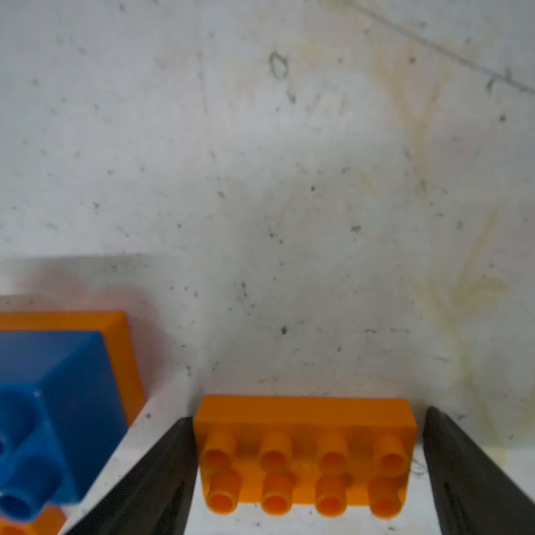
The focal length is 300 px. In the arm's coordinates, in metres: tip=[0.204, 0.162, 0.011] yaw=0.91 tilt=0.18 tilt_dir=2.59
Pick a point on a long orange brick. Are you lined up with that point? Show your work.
Long orange brick: at (306, 458)
Where the gripper would land: (309, 432)
Gap right in the image ≈ -0.001 m
Gap up in the image ≈ -0.002 m
Image right, in the arm's axes = (cos(yaw), sin(yaw)) = (cos(0.91), sin(0.91)) = (0.614, 0.790)
Image up, in the arm's axes = (-sin(yaw), cos(yaw)) = (-0.790, 0.614)
Move = gap right × image right + gap up × image up = -0.001 × (0.614, 0.790) + (-0.002) × (-0.790, 0.614) = (0.001, -0.002) m
New position = tip + move = (0.204, 0.162) + (0.001, -0.002) = (0.205, 0.160) m
Length of the move = √(0.001² + (-0.002)²) = 0.002 m
Lined up (within 0.02 m)? 0.002 < 0.02, so yes
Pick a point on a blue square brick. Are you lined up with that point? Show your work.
Blue square brick: at (22, 393)
Where the gripper would land: (309, 432)
Gap right in the image ≈ -0.056 m
Gap up in the image ≈ 0.035 m
Image right, in the arm's axes = (cos(yaw), sin(yaw)) = (cos(0.91), sin(0.91)) = (0.614, 0.790)
Image up, in the arm's axes = (-sin(yaw), cos(yaw)) = (-0.790, 0.614)
Move = gap right × image right + gap up × image up = -0.056 × (0.614, 0.790) + 0.035 × (-0.790, 0.614) = (-0.062, -0.023) m
New position = tip + move = (0.204, 0.162) + (-0.062, -0.023) = (0.142, 0.139) m
Length of the move = √((-0.062)² + (-0.023)²) = 0.066 m
Lined up (within 0.02 m)? 0.066 ≥ 0.02, so no
